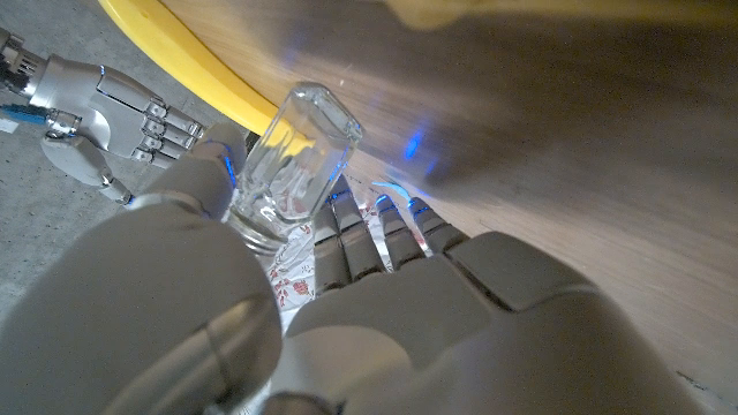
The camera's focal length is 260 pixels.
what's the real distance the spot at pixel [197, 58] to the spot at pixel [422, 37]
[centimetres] 20.8 cm
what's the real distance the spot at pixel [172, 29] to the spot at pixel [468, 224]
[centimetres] 25.2 cm
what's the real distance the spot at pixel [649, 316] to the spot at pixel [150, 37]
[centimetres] 33.6 cm
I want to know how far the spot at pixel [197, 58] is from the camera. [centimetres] 19.9 cm
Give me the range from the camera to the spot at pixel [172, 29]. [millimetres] 179 mm
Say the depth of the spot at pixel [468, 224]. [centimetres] 20.6 cm
